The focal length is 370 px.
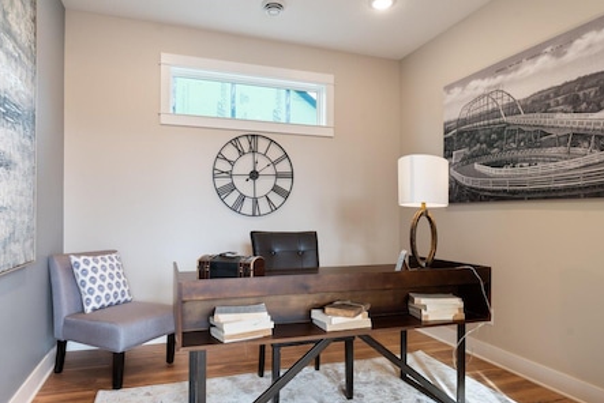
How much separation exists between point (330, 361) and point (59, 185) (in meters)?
2.49

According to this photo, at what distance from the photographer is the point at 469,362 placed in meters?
2.86

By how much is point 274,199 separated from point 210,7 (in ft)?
5.57

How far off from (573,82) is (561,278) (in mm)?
1217

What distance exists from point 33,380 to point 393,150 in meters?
3.61

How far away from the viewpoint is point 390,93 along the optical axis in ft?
13.2

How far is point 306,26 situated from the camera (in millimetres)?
3297

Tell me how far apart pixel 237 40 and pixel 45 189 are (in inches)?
82.1

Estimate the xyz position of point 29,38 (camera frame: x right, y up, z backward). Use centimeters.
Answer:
(-158, 94, -208)

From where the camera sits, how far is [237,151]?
3400mm

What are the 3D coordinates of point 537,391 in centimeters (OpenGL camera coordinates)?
(149, -121, -237)

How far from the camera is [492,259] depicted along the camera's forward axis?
114 inches

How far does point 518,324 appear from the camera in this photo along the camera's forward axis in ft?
8.82

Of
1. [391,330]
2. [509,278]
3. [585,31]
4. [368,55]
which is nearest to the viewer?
[391,330]

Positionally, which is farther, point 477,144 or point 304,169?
point 304,169

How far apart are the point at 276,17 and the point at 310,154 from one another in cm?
125

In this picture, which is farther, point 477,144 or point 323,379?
point 477,144

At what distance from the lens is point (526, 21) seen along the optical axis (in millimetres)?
2681

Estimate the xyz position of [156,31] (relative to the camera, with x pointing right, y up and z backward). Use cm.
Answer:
(-128, 147, -319)

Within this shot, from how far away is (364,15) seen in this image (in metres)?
3.14

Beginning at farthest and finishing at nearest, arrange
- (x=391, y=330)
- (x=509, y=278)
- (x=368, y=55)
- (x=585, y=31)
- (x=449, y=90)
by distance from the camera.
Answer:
(x=368, y=55) > (x=449, y=90) > (x=509, y=278) > (x=585, y=31) > (x=391, y=330)

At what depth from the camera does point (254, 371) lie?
2.58 metres

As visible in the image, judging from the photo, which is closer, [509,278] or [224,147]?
[509,278]
